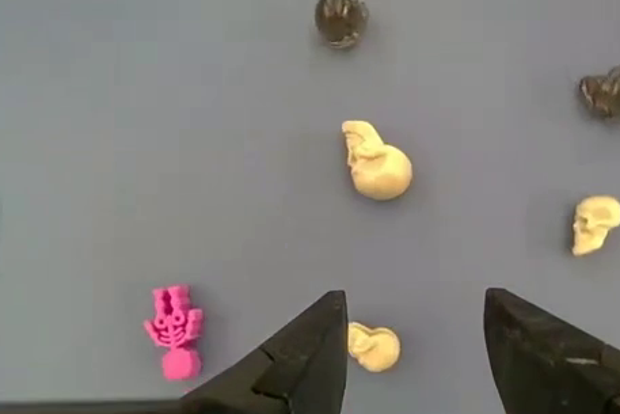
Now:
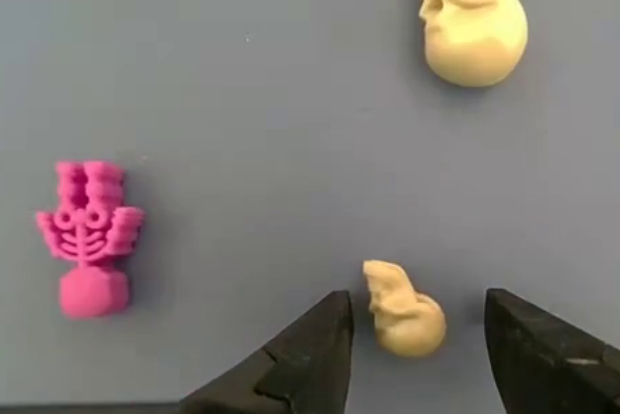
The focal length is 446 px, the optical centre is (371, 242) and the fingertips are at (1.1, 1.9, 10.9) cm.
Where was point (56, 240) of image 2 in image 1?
[157, 336]
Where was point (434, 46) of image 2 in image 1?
[359, 182]
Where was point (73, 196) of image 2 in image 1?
[164, 308]
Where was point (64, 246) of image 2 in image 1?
[162, 339]
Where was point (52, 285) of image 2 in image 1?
[157, 363]
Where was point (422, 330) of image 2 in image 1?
[384, 349]
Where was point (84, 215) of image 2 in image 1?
[171, 318]
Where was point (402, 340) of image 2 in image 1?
[367, 360]
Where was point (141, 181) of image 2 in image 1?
[200, 292]
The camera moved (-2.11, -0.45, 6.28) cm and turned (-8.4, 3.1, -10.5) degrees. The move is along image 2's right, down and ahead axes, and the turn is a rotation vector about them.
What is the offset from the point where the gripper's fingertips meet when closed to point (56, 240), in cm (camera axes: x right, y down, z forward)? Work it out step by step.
In image 1: (157, 336)
Lens distortion: small
Without the rotation = (157, 336) rotated by (8.4, -3.1, 10.5) degrees = (122, 228)
Shift in x = 122 − 56 = 66 px
Pixels from centre = 122 − 371 = -249 px
Depth = (focal length × move right − pixels from centre × move ahead) ÷ shift = (446 × (-2.11) − (-249) × 6.28) ÷ 66 = (-941.06 − (-1563.72)) ÷ 66 = 622.66 ÷ 66 = 9.4 cm
Right of the camera = (x − centre x) × depth ÷ focal length = (56 − 371) × 9.4 ÷ 446 = -6.6 cm
Down from the camera = (y − centre y) × depth ÷ focal length = (240 − 242) × 9.4 ÷ 446 = 0.0 cm
Offset = (right, down, depth) − fingertips = (-6.6, 0.0, 9.4) − (1.1, 1.9, 10.9) = (-7.7, -1.9, -1.5) cm
If I closed now, would that point be between the fingertips? no
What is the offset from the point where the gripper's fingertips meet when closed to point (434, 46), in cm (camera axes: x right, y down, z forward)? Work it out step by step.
In image 1: (359, 182)
Lens distortion: small
Without the rotation = (359, 182) rotated by (8.4, -3.1, 10.5) degrees = (352, 110)
Shift in x = 352 − 434 = -82 px
Pixels from centre = 352 − 371 = -19 px
Depth = (focal length × move right − pixels from centre × move ahead) ÷ shift = (446 × (-2.11) − (-19) × 6.28) ÷ (-82) = (-941.06 − (-119.32)) ÷ (-82) = -821.74 ÷ (-82) = 10.0 cm
Right of the camera = (x − centre x) × depth ÷ focal length = (434 − 371) × 10.0 ÷ 446 = 1.4 cm
Down from the camera = (y − centre y) × depth ÷ focal length = (46 − 242) × 10.0 ÷ 446 = -4.4 cm
Offset = (right, down, depth) − fingertips = (1.4, -4.4, 10.0) − (1.1, 1.9, 10.9) = (0.3, -6.3, -0.9) cm
If I closed now, would that point be between the fingertips? no
